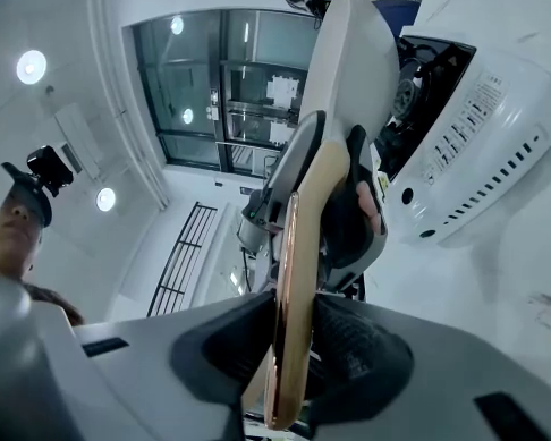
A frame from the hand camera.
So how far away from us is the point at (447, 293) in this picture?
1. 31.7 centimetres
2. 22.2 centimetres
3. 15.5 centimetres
3

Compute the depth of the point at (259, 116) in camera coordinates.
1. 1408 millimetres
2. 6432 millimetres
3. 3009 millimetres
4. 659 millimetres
3

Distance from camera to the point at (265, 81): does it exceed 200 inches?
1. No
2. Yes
1

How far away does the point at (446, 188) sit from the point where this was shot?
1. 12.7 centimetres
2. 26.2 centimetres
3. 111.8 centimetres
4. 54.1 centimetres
1

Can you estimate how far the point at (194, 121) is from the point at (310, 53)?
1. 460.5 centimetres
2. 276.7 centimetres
2

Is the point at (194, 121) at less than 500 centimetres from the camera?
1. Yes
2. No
1

